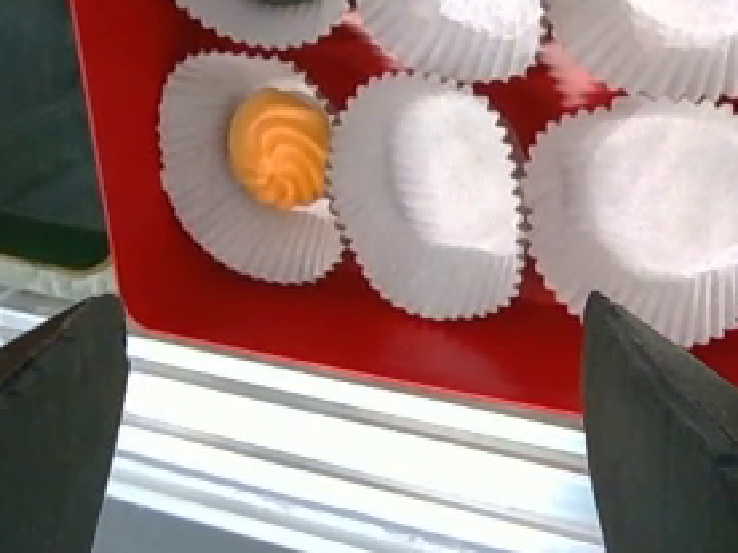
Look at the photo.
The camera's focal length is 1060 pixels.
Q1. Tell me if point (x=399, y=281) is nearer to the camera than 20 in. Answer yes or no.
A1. yes

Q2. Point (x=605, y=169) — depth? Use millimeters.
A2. 316

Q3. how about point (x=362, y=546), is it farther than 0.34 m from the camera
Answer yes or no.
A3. yes

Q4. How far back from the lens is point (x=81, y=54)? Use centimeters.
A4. 31.0

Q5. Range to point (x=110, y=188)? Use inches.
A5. 13.1

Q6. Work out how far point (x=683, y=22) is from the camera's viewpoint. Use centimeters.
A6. 28.8

